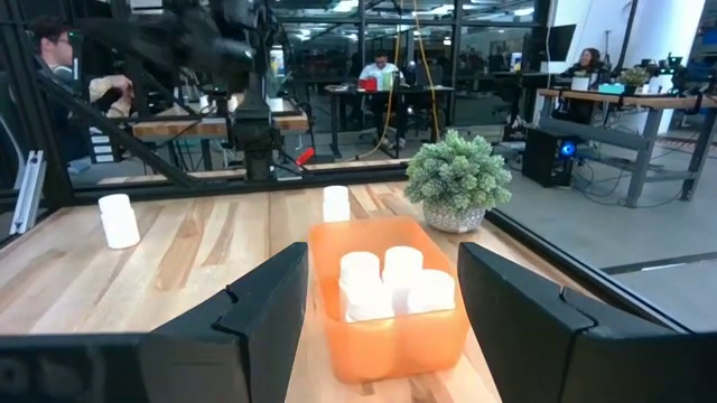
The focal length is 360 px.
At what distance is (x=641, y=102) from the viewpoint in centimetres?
261.4

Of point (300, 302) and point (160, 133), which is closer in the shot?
point (300, 302)

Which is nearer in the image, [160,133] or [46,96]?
[46,96]

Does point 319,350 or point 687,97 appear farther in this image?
point 687,97

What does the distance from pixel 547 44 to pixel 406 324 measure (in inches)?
172.36

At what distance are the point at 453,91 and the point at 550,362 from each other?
14.636 feet

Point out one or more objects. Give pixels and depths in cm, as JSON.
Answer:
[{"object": "basket", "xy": [391, 302], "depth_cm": 31.5}]

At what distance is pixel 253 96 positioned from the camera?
2.141ft

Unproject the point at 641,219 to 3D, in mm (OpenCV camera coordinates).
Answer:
(2221, 150, 2793)

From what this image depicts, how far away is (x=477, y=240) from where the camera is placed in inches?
21.00

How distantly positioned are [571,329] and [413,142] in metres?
4.276

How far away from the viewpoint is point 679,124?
10.477ft

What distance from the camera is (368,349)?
0.284 m

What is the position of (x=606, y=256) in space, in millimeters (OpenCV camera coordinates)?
(1601, 358, 2294)

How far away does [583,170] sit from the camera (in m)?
3.659

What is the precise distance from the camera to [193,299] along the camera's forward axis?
409mm

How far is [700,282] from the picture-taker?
2.009 metres

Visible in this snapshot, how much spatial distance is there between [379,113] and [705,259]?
3.036m
